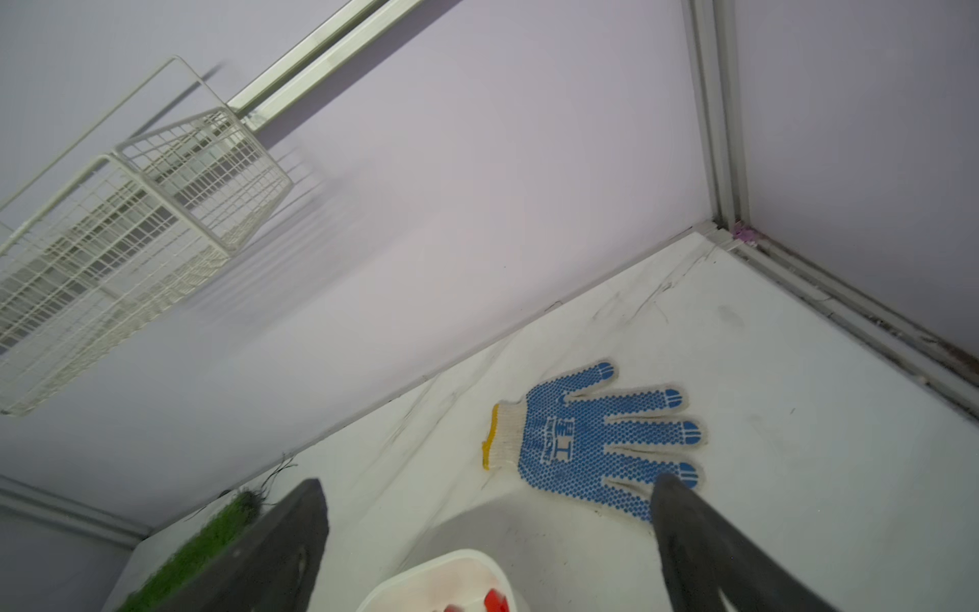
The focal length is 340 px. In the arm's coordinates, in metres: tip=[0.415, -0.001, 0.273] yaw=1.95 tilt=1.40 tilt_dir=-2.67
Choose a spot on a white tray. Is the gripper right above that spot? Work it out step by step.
White tray: pixel (449, 557)
Spot straight below the gripper: below the image
Offset right in the image ≈ -0.138 m
Offset up in the image ≈ 0.057 m
Image right, in the arm's axes = (cos(yaw), sin(yaw)) = (cos(1.95), sin(1.95)) = (-0.370, 0.929)
Image up, in the arm's axes = (-sin(yaw), cos(yaw)) = (-0.929, -0.370)
Move = offset right · image right + offset up · image up = -0.138 · (-0.370, 0.929) + 0.057 · (-0.929, -0.370) = (-0.002, -0.149) m
Goal = tip + move = (0.415, -0.001) + (-0.002, -0.149) = (0.413, -0.150) m
Distance to move = √((-0.002)² + (-0.149)²) = 0.149 m
Lined up (within 0.02 m)? 0.149 ≥ 0.02, so no
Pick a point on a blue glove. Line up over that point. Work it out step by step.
Blue glove: pixel (599, 440)
Spot straight below the gripper: below the image
Offset right in the image ≈ -0.008 m
Offset up in the image ≈ 0.150 m
Image right, in the arm's axes = (cos(yaw), sin(yaw)) = (cos(1.95), sin(1.95)) = (-0.370, 0.929)
Image up, in the arm's axes = (-sin(yaw), cos(yaw)) = (-0.929, -0.370)
Move = offset right · image right + offset up · image up = -0.008 · (-0.370, 0.929) + 0.150 · (-0.929, -0.370) = (-0.136, -0.063) m
Goal = tip + move = (0.415, -0.001) + (-0.136, -0.063) = (0.279, -0.064) m
Distance to move = √((-0.136)² + (-0.063)²) = 0.150 m
Lined up before moving (within 0.02 m)? 0.150 ≥ 0.02, so no
